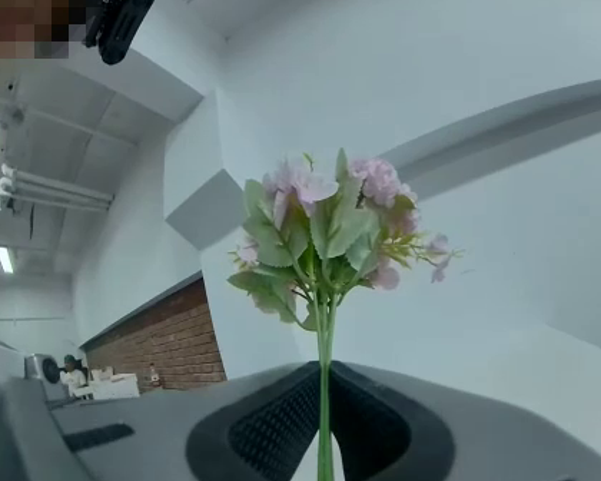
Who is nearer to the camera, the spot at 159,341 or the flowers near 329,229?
flowers near 329,229
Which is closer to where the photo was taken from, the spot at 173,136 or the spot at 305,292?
spot at 305,292
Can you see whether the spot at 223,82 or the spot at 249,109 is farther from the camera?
spot at 223,82
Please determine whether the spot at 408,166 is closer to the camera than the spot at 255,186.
No.
